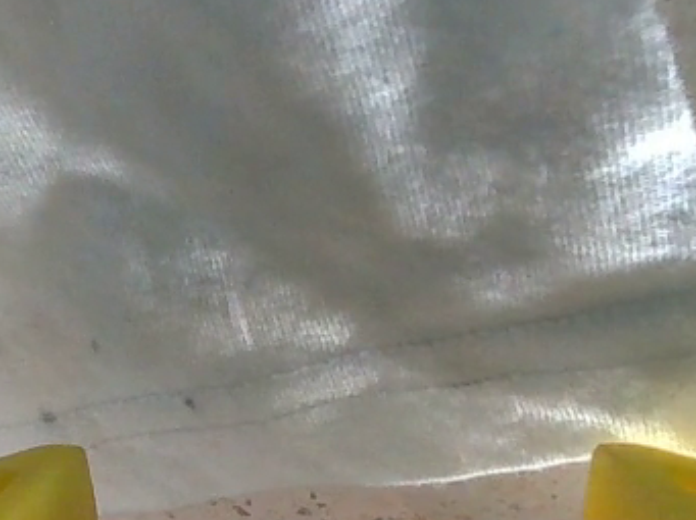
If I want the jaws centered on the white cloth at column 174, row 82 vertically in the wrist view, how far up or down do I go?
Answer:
46 mm up
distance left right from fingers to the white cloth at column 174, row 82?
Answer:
17 mm to the left
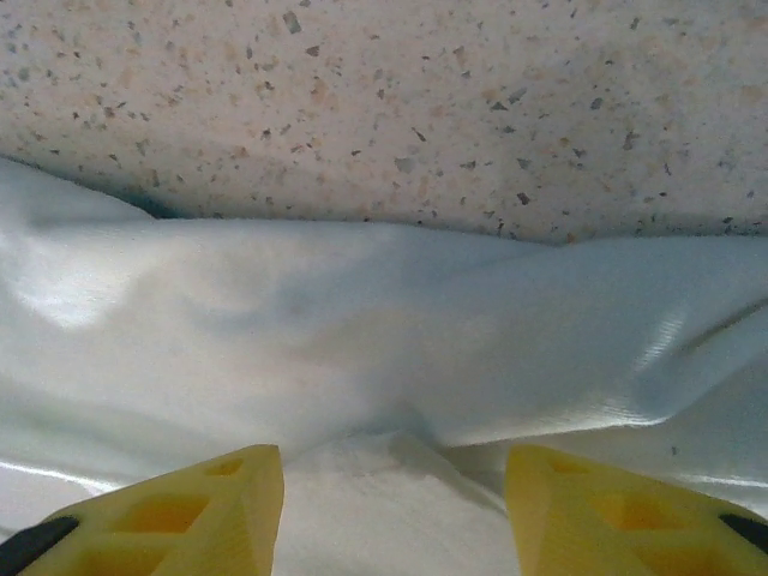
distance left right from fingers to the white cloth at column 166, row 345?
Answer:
68 mm to the left
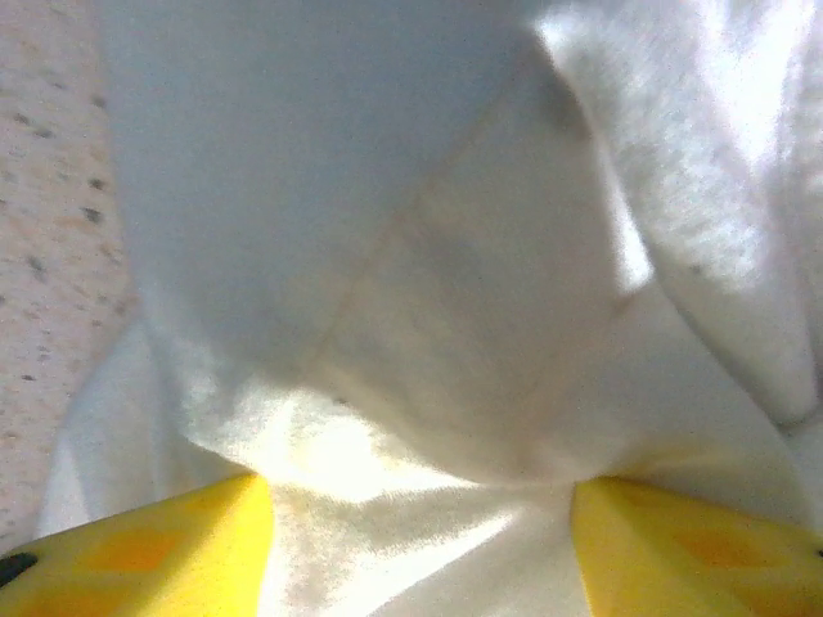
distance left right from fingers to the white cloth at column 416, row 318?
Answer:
1 mm to the left
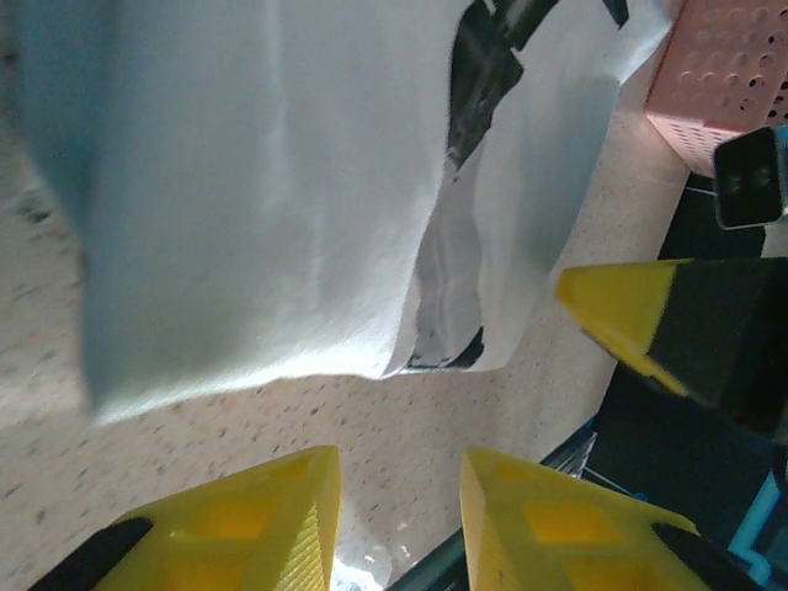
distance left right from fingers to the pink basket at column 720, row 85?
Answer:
231 mm to the right
